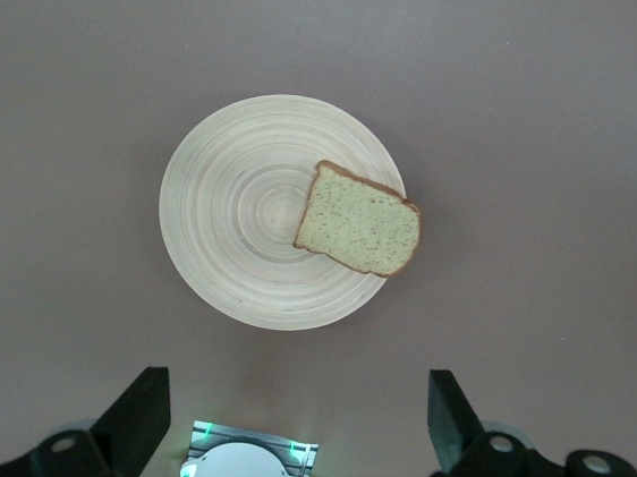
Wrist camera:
> the bread slice located at column 359, row 221 how wide
I'd put it at 0.140 metres.
> Please tell me the depth of the bread slice located at column 359, row 221 as seen from the camera.
Around 0.521 metres.
> What's the depth to the plate?
That's 0.539 metres.
> what's the real distance the bread slice located at column 359, row 221 to the plate located at column 240, row 172
~0.157 metres
